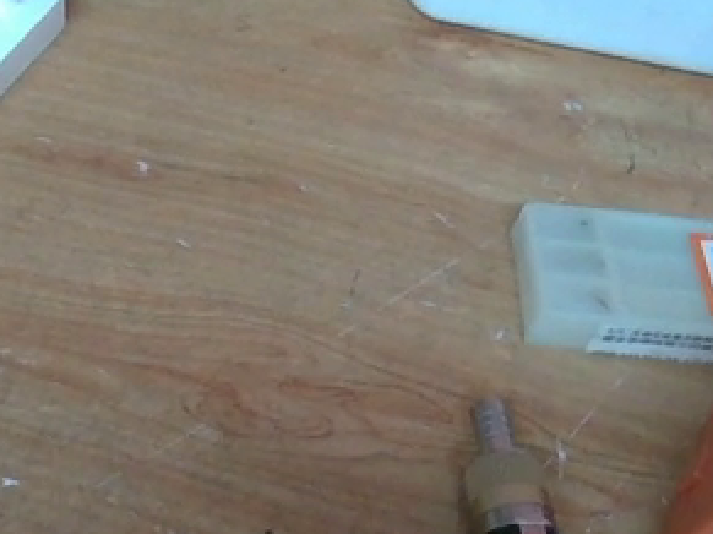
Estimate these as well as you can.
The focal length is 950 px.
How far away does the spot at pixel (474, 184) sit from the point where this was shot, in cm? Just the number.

36.0

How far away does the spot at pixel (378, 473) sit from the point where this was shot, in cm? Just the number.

28.2

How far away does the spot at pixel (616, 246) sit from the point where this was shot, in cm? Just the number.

33.0

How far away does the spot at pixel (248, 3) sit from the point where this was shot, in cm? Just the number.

40.1

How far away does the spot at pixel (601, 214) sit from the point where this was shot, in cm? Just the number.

33.8

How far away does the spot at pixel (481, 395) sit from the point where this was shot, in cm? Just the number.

30.7

